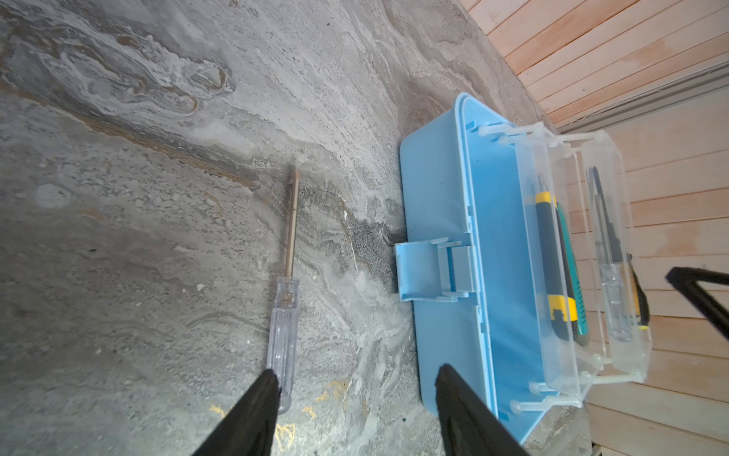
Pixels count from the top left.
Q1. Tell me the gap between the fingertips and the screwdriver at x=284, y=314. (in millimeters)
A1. 91 mm

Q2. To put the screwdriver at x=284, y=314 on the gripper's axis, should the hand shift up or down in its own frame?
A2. down

